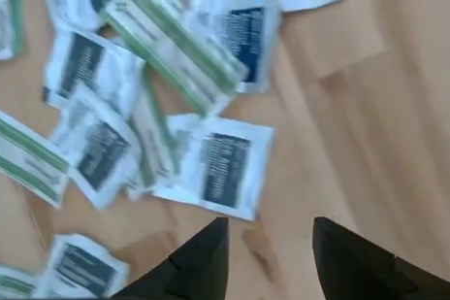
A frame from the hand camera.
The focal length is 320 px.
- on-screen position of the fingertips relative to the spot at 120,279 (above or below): Above
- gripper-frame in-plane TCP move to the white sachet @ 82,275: Left: 108mm, down: 66mm
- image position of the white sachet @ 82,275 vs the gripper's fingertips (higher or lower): Lower
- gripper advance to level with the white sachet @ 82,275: 59mm
